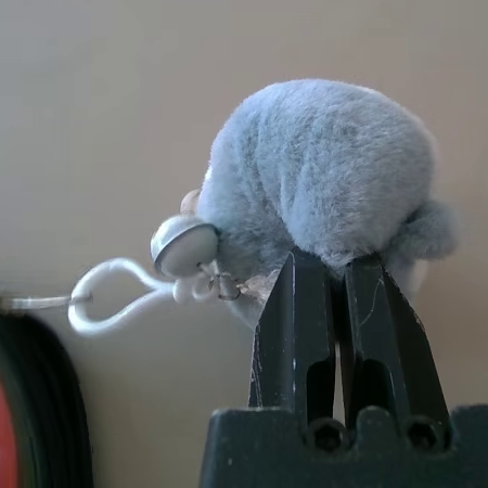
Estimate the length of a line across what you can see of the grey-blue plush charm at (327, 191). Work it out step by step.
True size ≈ 4.5 cm
Opposite edges: (324, 261), (333, 81)
Size in the image = √((333 − 324)² + (261 − 81)²) = 180 px
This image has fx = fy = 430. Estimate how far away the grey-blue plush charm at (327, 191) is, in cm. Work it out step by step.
Depth = focal length × true size / size in the image = 430 × 4.5 / 180 = 10.8 cm
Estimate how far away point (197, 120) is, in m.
0.20
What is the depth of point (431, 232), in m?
0.11
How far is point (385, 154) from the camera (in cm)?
10.1
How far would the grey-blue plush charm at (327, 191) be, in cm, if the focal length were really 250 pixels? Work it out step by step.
Depth = focal length × true size / size in the image = 250 × 4.5 / 180 = 6.2 cm
